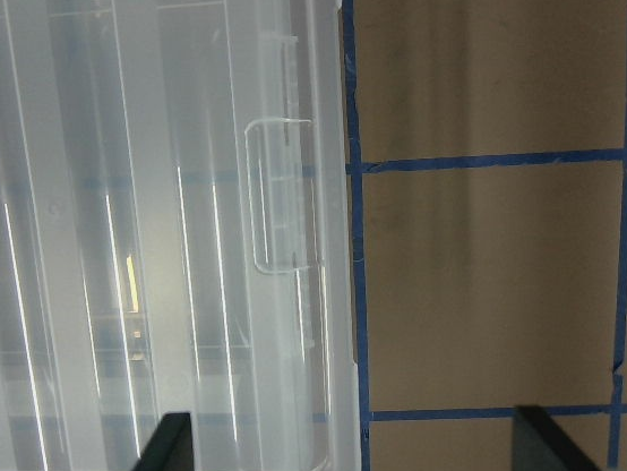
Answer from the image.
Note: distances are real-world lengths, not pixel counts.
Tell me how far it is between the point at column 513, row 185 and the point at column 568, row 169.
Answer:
1.9 inches
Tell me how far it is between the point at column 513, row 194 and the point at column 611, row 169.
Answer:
3.4 inches
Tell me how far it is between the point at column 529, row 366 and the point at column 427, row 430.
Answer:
4.5 inches
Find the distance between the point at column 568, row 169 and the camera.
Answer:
18.2 inches
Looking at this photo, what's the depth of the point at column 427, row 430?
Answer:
20.1 inches
